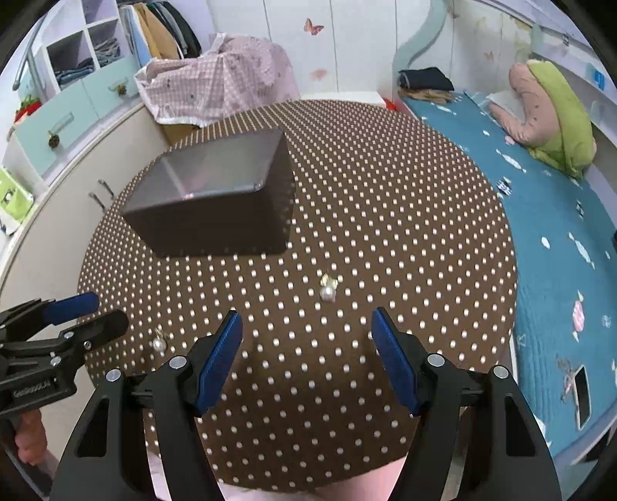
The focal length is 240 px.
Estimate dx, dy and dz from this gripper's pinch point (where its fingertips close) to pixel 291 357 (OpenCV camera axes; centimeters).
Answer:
(-1.0, 3.0, 1.8)

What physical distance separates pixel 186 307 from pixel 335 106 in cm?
40.6

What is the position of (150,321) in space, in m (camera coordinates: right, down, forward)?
(-0.137, 0.058, 0.176)

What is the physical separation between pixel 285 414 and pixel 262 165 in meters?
0.167

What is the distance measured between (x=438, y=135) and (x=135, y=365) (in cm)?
46.4

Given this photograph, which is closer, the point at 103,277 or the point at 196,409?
the point at 196,409

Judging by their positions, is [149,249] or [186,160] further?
[149,249]

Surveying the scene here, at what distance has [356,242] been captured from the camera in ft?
0.633

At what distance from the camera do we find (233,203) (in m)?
0.152

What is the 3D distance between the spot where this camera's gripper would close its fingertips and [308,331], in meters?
0.031

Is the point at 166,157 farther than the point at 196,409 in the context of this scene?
Yes

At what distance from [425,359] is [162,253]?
235 millimetres

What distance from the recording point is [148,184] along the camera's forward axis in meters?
0.182

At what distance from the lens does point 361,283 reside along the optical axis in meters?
0.172

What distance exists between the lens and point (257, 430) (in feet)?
0.393

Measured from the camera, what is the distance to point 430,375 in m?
0.066

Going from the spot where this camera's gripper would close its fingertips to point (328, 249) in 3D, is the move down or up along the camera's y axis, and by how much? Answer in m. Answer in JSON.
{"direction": "up", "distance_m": 0.042}

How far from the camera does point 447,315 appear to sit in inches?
5.68

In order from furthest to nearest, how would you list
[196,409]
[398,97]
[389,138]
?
[398,97] → [389,138] → [196,409]

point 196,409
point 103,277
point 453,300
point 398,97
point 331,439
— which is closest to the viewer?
point 196,409

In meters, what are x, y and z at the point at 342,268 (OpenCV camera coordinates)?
(0.029, 0.009, 0.181)

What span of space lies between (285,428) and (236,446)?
0.121 feet

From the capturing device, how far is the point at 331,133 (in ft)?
1.018

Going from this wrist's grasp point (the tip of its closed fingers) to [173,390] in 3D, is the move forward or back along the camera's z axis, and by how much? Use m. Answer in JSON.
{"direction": "back", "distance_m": 0.072}

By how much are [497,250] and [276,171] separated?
0.204m

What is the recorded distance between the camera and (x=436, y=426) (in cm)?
4.3

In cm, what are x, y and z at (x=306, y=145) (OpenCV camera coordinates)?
(0.3, -14.9, 29.7)
